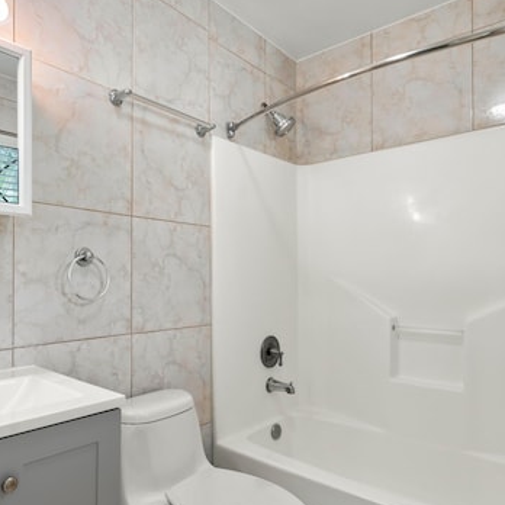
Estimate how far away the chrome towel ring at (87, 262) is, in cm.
153.8
